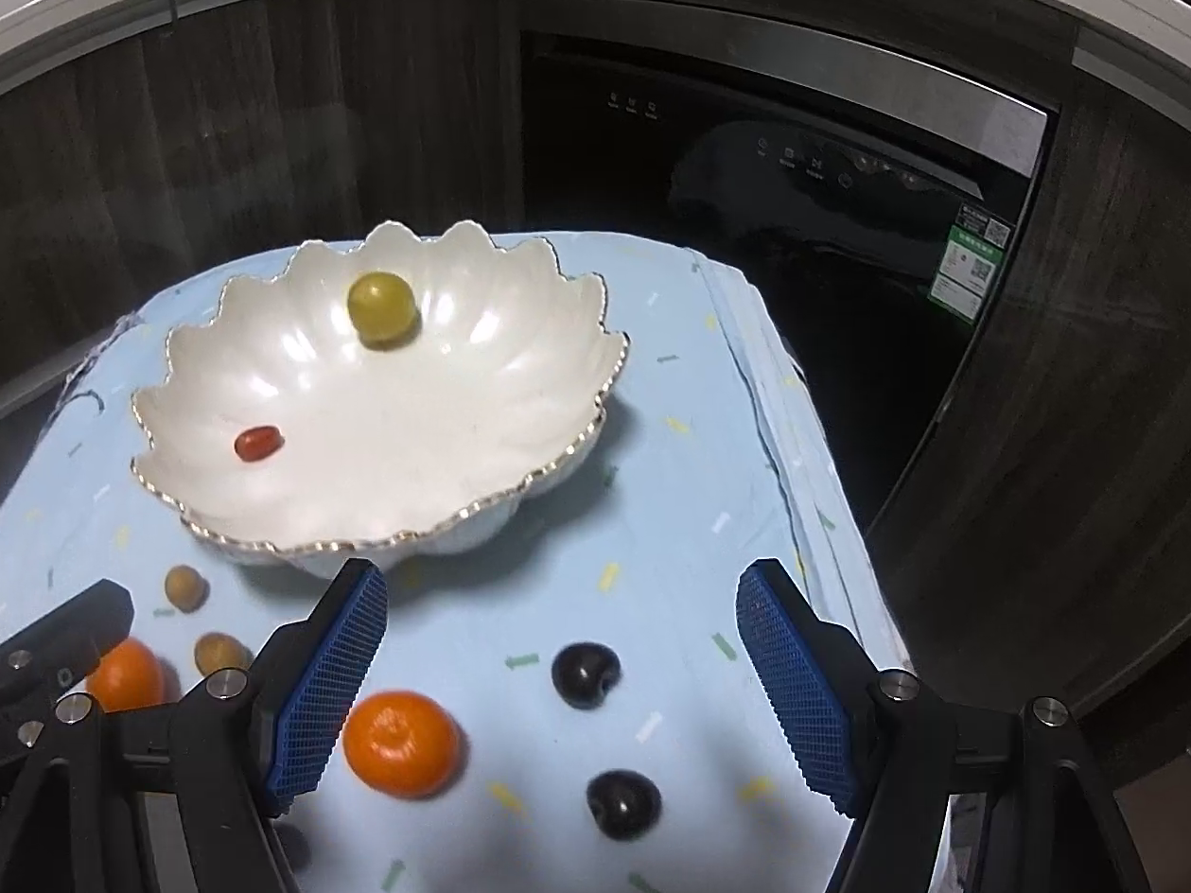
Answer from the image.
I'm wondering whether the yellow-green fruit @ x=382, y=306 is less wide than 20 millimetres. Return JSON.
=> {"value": false}
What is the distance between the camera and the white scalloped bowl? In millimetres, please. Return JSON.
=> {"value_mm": 331}
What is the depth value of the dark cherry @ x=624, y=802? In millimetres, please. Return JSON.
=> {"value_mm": 173}
